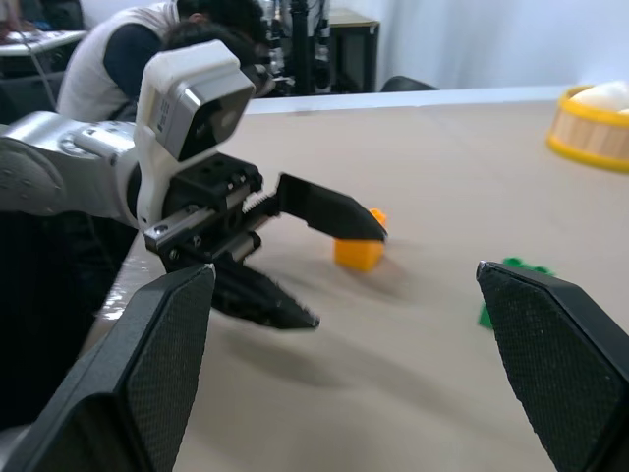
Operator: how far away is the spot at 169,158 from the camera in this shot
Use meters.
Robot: 0.194
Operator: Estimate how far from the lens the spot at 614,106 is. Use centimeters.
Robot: 48.9
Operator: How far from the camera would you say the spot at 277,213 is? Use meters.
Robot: 0.243
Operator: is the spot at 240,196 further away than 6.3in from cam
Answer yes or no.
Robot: yes
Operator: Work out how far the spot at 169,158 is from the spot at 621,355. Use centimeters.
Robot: 18.8
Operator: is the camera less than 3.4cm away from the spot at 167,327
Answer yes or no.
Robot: no
